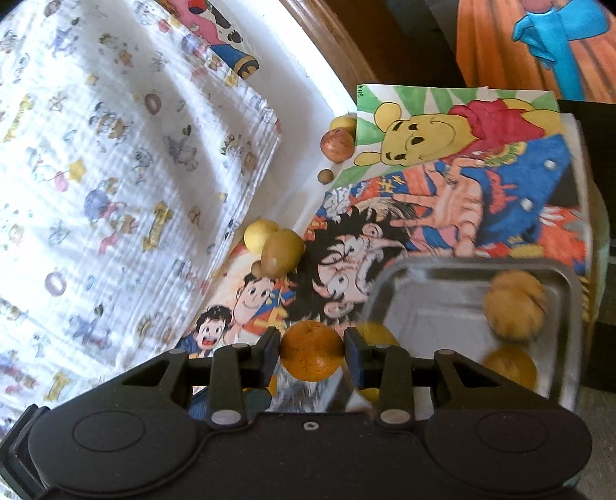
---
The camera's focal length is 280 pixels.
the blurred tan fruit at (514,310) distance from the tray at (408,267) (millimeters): 130
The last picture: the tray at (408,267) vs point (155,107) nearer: tray at (408,267)
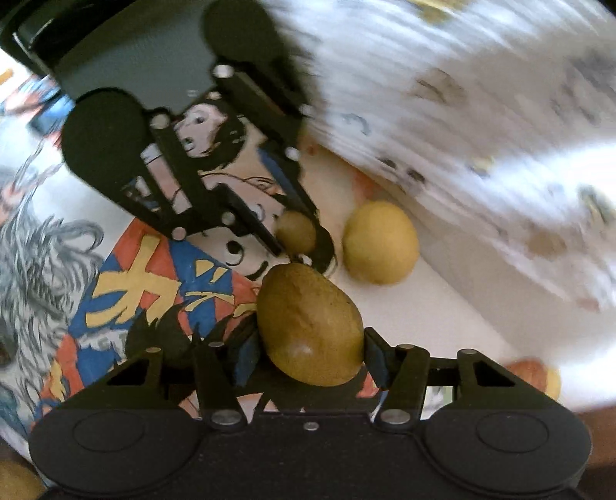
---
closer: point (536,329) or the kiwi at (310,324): kiwi at (310,324)
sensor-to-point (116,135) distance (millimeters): 93
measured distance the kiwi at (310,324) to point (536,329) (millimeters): 282
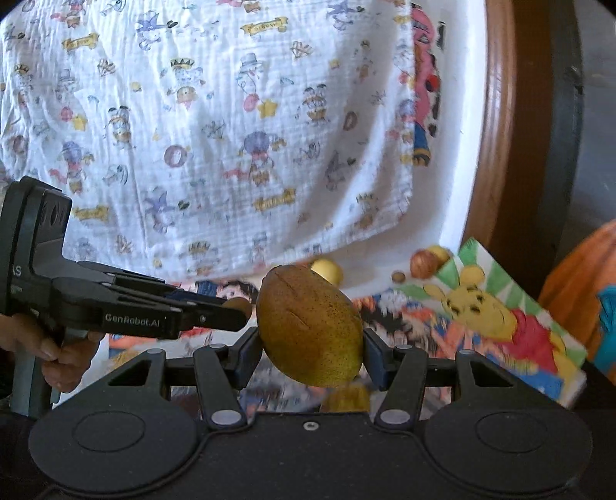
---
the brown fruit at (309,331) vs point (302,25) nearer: brown fruit at (309,331)
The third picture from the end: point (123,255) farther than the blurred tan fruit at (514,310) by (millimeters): 176
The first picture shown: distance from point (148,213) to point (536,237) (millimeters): 459
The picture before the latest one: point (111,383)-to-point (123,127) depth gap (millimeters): 32
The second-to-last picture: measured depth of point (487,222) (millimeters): 167
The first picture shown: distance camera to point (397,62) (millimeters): 485
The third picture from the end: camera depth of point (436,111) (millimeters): 419
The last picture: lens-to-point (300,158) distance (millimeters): 431
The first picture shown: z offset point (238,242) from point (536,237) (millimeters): 276
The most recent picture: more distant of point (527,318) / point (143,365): point (527,318)
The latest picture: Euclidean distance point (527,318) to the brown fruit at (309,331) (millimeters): 547
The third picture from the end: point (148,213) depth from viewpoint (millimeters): 348
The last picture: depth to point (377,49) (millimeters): 399
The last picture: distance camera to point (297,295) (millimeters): 129
